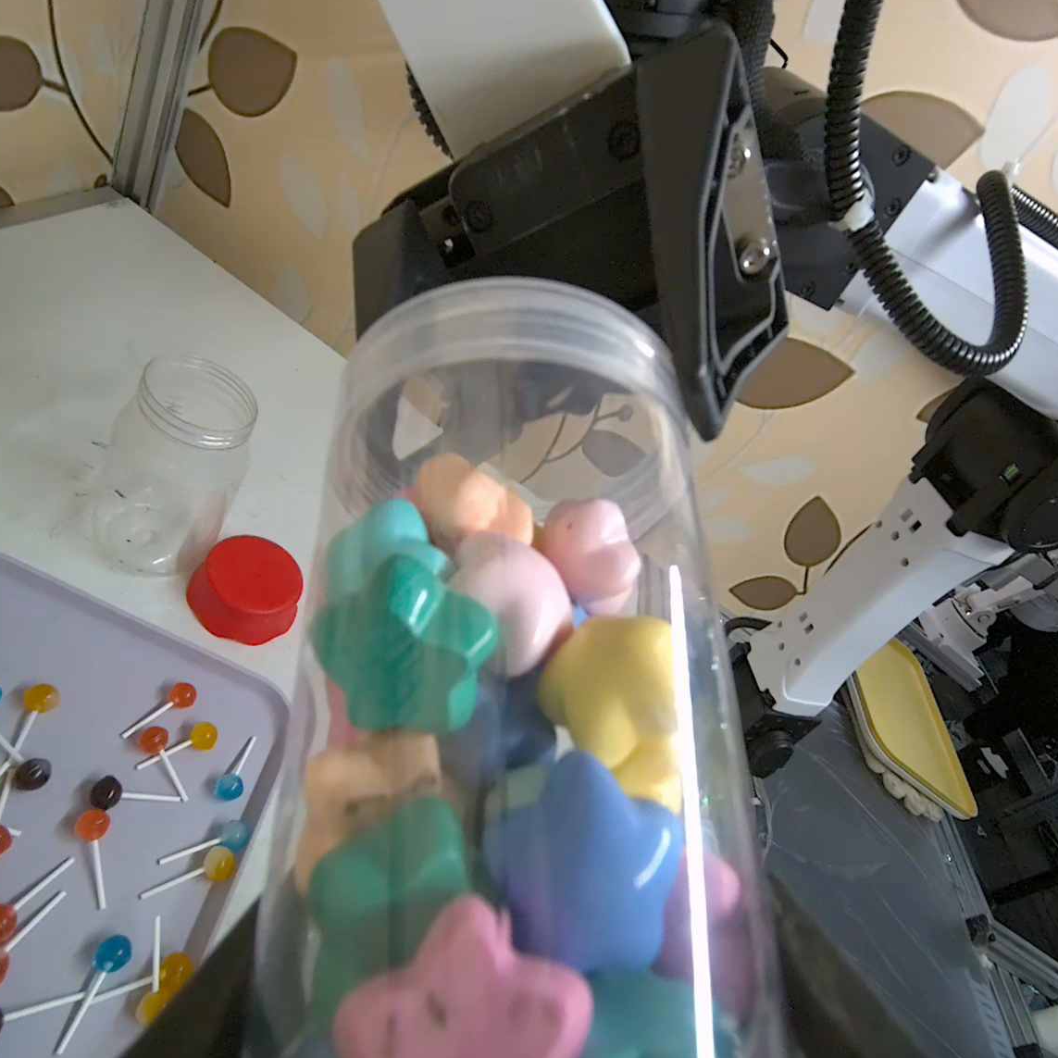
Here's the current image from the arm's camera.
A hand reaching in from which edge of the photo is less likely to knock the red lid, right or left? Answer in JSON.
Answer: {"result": "right"}
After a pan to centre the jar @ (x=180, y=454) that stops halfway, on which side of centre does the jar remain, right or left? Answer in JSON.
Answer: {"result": "left"}
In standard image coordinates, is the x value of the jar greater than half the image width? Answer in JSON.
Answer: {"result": "no"}
